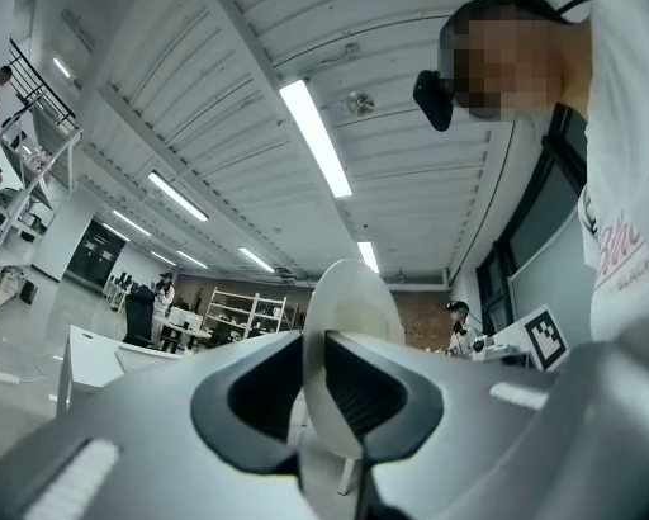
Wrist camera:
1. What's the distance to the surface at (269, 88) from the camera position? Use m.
1.01 m.
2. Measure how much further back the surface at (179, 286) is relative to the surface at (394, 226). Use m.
2.86 m.
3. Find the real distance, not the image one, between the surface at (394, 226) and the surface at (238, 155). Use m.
2.20 m.
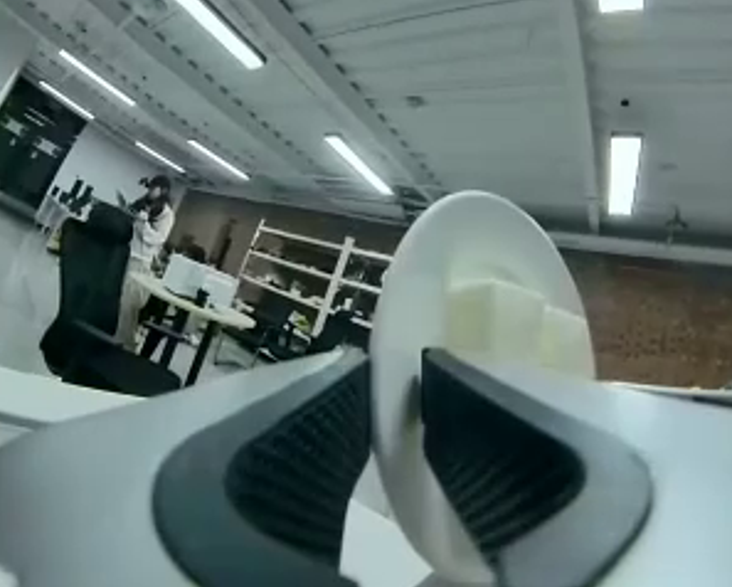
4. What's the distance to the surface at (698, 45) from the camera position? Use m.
1.11 m.
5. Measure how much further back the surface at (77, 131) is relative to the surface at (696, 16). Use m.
3.04 m.
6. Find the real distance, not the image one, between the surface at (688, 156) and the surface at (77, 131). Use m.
6.61 m.
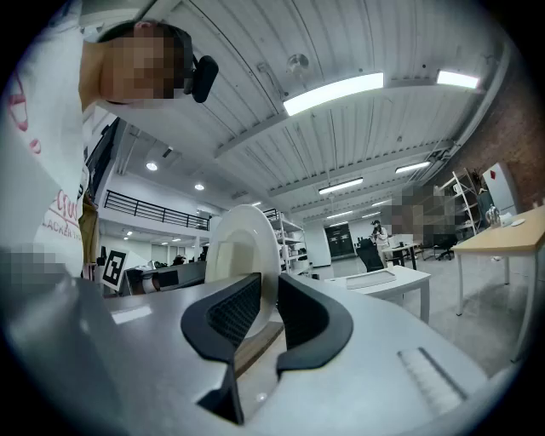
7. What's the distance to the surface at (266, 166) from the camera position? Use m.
2.41 m.
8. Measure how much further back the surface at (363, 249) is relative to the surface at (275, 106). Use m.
0.62 m.
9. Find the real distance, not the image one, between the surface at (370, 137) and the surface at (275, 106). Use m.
1.74 m.
